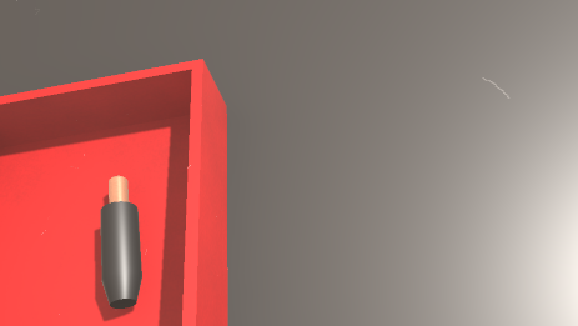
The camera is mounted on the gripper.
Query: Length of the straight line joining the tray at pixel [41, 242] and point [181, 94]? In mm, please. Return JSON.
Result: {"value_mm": 61}
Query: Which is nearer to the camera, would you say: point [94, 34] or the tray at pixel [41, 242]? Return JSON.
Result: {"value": "tray at pixel [41, 242]"}
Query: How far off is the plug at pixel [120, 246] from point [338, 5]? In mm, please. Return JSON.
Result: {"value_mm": 112}
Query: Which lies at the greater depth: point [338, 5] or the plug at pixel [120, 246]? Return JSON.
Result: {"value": "point [338, 5]"}
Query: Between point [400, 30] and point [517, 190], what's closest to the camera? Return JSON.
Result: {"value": "point [517, 190]"}
